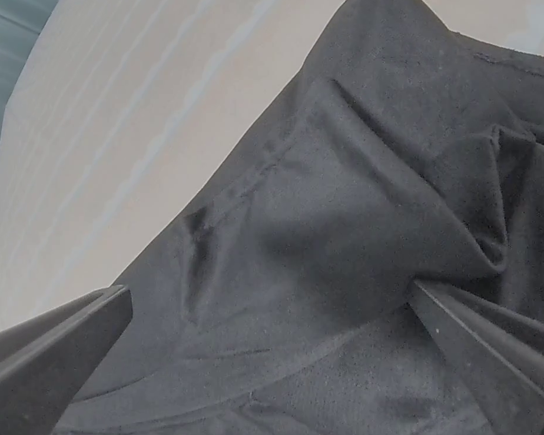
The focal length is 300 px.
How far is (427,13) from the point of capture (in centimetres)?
11.1

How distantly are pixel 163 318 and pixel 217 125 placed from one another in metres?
0.132

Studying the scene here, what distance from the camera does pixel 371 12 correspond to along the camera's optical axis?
12.3cm

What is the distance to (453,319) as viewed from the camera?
77 mm

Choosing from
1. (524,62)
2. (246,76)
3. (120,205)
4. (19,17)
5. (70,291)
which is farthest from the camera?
(19,17)

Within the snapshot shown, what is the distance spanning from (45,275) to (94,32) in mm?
408

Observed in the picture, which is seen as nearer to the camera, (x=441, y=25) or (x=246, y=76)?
(x=441, y=25)

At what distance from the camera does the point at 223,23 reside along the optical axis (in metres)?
0.206

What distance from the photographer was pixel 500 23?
0.102m

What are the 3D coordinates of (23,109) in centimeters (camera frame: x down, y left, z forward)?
(-28.8, 77.4, 73.3)

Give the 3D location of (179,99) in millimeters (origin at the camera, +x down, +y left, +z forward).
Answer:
(-93, 75, 227)

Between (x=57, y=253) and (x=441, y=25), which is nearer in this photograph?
(x=441, y=25)

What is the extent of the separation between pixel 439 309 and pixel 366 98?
0.093 metres

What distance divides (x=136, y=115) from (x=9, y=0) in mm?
1386

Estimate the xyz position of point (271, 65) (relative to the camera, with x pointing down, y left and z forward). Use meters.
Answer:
(-0.095, 0.000, 0.175)

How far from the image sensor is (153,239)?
221 mm

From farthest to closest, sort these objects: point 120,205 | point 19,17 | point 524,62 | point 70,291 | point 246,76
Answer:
point 19,17
point 70,291
point 120,205
point 246,76
point 524,62

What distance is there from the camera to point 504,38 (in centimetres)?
10.2

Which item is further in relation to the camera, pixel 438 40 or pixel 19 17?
pixel 19 17

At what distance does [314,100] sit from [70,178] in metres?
0.360

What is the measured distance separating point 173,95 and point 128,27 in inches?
7.73

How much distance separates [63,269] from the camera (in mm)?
336

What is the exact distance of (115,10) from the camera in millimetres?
369
